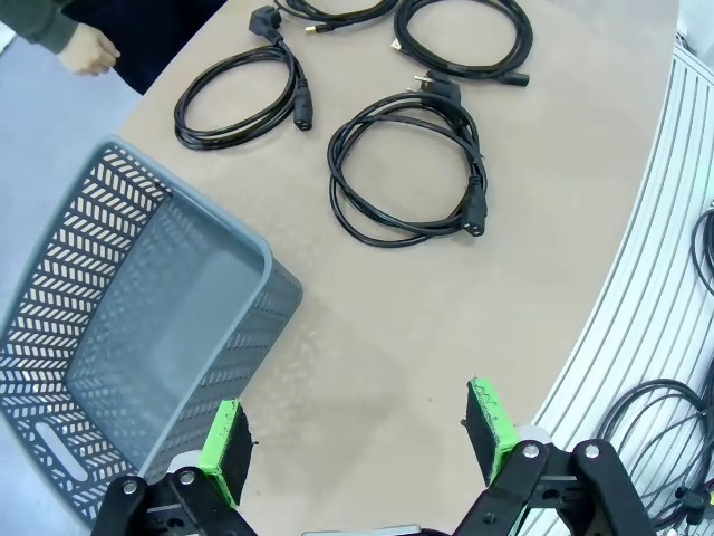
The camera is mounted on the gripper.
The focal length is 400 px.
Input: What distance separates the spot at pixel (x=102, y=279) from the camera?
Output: 0.391 metres
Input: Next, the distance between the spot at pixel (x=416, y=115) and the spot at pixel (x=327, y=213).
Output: 0.142 metres
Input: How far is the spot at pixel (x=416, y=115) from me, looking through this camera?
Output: 0.401 metres
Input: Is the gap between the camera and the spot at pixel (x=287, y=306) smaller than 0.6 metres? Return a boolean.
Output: true
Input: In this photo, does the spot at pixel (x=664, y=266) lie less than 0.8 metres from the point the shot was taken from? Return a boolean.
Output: true
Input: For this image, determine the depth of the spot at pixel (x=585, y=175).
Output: 0.369 metres
